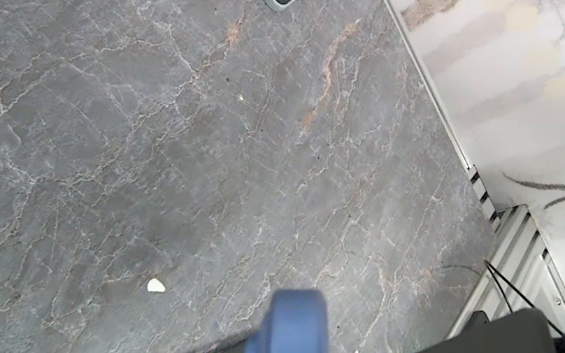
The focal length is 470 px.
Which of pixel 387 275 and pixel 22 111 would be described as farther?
pixel 387 275

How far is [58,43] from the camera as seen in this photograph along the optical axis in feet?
1.045

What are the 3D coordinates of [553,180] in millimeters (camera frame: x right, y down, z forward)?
(375, 5, 634)

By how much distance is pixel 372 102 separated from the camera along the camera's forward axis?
51.4 cm

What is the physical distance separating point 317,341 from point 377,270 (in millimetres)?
406

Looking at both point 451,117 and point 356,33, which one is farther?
point 451,117

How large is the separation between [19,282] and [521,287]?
0.580 m

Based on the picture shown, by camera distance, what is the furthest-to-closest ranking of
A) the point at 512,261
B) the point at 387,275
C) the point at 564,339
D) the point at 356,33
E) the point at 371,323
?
the point at 512,261 > the point at 356,33 > the point at 387,275 > the point at 371,323 > the point at 564,339

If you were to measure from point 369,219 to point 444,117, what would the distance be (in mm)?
238

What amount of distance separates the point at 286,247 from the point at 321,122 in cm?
12.7

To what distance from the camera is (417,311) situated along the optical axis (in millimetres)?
476

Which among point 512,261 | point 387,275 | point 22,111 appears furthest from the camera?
point 512,261

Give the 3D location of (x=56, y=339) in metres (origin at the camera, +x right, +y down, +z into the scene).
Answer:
(-0.130, 0.089, 0.277)

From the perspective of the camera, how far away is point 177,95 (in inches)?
14.38

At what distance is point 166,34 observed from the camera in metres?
0.373

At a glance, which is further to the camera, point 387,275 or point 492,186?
point 492,186

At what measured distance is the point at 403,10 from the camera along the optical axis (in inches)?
26.29

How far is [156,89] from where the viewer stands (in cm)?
35.6

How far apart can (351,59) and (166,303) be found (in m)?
0.314

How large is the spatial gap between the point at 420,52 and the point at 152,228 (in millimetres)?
498

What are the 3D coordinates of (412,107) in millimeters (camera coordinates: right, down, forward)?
(158, -78, 560)

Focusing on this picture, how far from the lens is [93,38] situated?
335 mm

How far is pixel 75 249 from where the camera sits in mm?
295
